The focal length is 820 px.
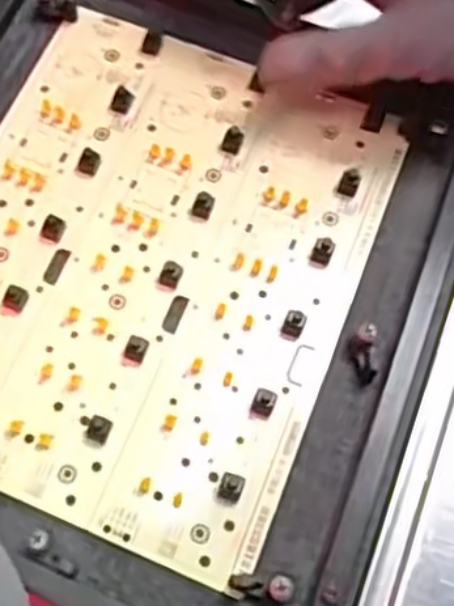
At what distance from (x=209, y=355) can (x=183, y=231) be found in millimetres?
56

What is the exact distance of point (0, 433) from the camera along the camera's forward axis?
0.304 metres

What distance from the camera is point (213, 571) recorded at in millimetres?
296

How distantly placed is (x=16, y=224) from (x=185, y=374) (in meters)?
0.094

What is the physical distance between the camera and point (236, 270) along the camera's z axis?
0.338 metres

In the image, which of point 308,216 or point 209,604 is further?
point 308,216

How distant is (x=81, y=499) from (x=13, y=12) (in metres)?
0.224

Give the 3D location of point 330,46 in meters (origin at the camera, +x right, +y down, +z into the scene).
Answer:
(0.041, -0.102, 0.332)

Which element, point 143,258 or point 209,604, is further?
point 143,258

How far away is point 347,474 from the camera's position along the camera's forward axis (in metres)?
0.314

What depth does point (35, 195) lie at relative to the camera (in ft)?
1.120

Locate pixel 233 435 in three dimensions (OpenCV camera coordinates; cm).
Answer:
(0.2, 5.1, 31.4)

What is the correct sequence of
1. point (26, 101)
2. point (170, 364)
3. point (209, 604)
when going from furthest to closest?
point (26, 101) → point (170, 364) → point (209, 604)

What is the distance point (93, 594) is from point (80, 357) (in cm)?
8.8

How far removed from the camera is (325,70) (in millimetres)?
334

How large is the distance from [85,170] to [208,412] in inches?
4.61

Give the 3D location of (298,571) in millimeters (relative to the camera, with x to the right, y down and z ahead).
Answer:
(25, 97, 299)

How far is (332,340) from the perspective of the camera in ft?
1.083

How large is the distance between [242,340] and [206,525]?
7.3cm

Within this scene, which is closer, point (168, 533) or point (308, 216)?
point (168, 533)

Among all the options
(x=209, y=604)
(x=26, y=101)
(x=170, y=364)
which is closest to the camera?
(x=209, y=604)

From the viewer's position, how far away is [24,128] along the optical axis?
13.94 inches

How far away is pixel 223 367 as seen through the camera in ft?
1.063
